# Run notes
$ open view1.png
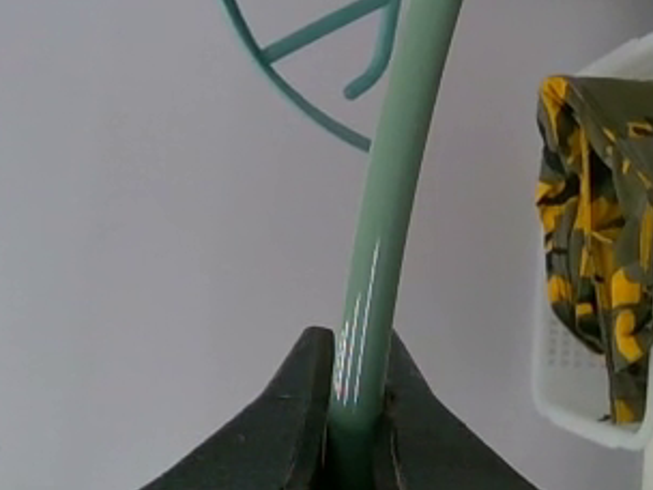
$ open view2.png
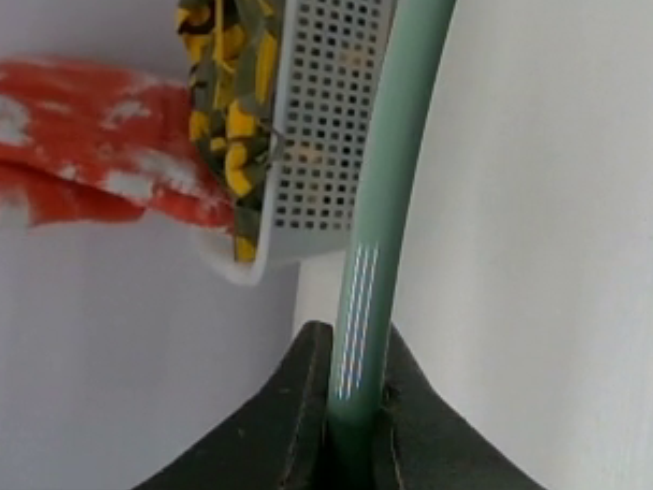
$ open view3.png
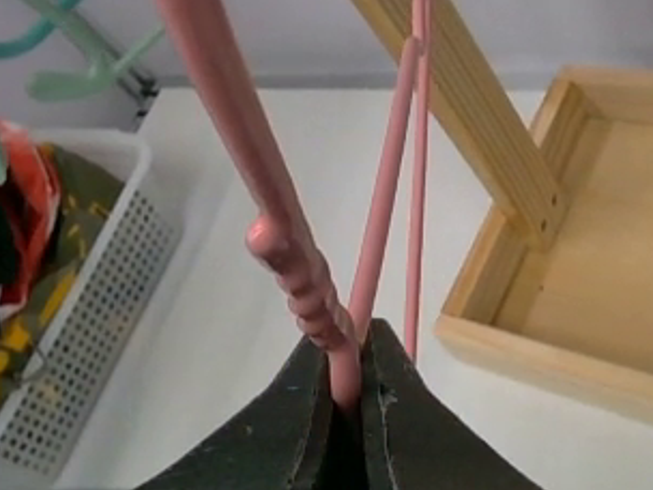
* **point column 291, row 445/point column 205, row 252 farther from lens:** Point column 205, row 252.
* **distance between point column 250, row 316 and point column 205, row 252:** 10.3 cm.
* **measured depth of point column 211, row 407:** 70.6 cm.
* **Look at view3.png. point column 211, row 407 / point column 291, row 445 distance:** 63.2 cm.
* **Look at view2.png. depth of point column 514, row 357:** 51.6 cm.
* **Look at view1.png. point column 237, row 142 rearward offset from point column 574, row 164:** 16.2 cm.
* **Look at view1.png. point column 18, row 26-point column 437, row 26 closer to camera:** Point column 437, row 26.
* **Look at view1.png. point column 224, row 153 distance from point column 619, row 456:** 54.4 cm.
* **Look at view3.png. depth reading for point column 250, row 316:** 73.5 cm.
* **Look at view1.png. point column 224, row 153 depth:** 87.1 cm.
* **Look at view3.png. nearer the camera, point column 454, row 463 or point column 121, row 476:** Point column 454, row 463.
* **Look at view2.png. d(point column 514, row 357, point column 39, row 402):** 54.8 cm.
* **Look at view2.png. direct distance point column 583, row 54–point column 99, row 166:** 39.2 cm.
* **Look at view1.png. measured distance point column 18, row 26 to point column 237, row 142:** 24.4 cm.
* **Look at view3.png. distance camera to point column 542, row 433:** 54.9 cm.
